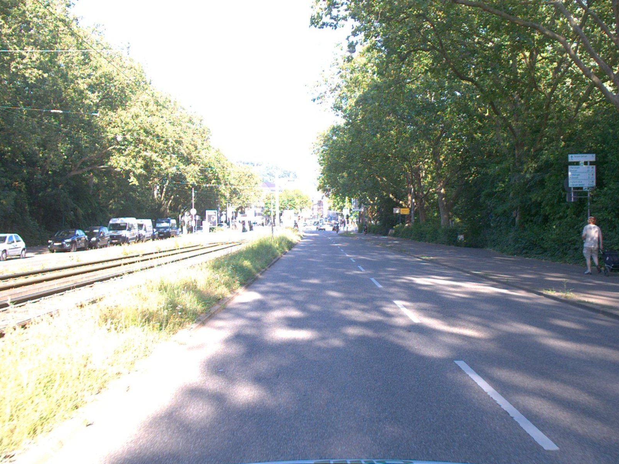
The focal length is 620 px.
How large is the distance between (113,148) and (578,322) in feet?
181

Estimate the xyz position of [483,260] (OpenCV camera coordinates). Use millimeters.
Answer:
(7192, 1104, 25577)

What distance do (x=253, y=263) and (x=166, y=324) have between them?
10610 mm

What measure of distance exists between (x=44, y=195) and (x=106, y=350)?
5153 cm

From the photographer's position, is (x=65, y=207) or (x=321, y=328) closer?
(x=321, y=328)

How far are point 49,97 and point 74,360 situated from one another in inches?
1577

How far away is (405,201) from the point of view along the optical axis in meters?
71.6

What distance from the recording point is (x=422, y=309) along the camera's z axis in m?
11.5

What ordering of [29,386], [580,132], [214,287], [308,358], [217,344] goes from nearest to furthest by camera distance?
1. [29,386]
2. [308,358]
3. [217,344]
4. [214,287]
5. [580,132]

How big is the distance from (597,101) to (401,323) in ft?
77.8

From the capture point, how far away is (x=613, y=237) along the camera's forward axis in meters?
20.2

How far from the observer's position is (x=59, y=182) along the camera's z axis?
54242mm

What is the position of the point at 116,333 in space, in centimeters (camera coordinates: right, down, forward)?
(-211, 106, 692)

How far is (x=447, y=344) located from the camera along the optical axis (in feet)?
27.0

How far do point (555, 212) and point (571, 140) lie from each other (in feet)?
10.3

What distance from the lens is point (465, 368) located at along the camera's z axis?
266 inches

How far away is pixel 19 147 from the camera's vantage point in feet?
144

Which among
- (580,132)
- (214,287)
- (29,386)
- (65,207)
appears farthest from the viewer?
(65,207)

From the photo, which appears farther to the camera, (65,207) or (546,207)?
(65,207)

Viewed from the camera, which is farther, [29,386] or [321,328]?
[321,328]

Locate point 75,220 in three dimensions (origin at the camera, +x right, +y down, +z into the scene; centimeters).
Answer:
(-2374, -108, 6419)

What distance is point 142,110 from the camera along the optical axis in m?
57.4

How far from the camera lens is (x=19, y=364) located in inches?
208
